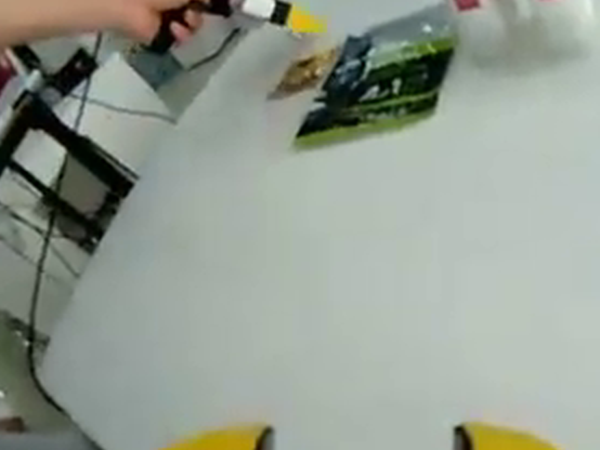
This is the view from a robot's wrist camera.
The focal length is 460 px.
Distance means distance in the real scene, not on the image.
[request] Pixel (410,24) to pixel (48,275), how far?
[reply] Somewhere around 1.760 metres.
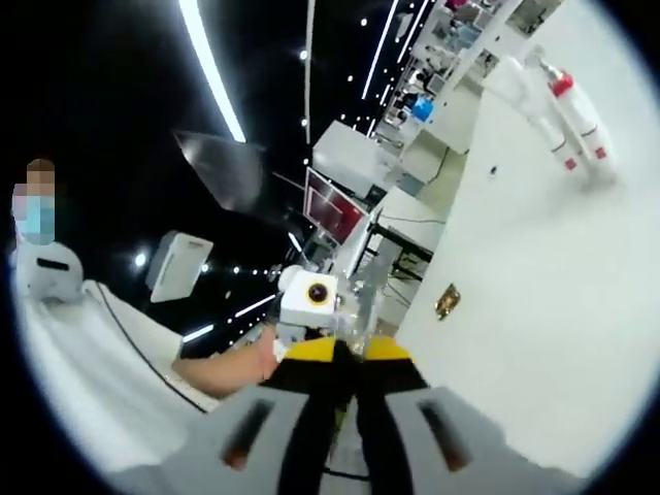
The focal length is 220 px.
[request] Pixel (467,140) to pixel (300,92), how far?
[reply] Somewhere around 2.804 metres.
